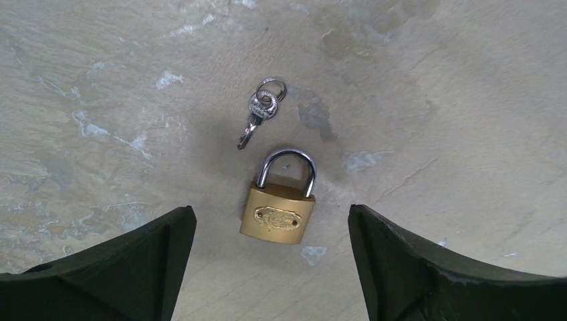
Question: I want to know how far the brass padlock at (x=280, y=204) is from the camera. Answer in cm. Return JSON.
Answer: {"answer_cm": 15.7}

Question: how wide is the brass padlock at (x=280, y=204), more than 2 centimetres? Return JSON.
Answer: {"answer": true}

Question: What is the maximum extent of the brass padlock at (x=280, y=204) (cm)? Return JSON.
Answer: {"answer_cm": 5.5}

